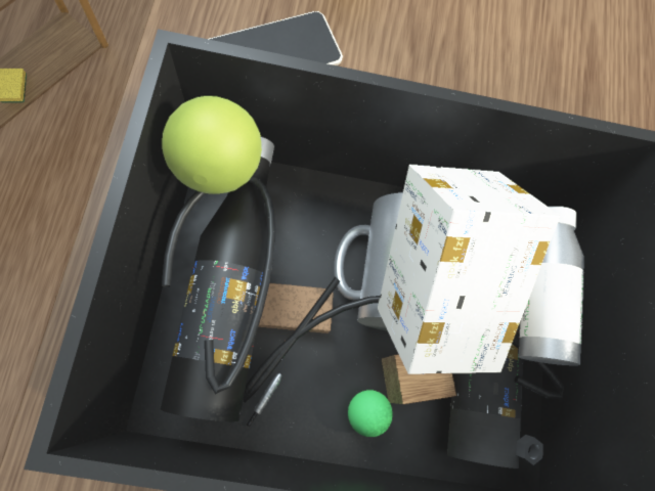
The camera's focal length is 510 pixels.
camera-nearest of the spot at (526, 363) and the bottle seen at (220, 304):
bottle seen at (220, 304)
estimated 3D distance, the spot at (267, 46) to the bottle seen at (220, 304) (millimetres):
322
deeper of the ball seen at (369, 413) and the spot at (281, 171):
spot at (281, 171)
the nut seen at (534, 449) camera depth (millimetres):
429
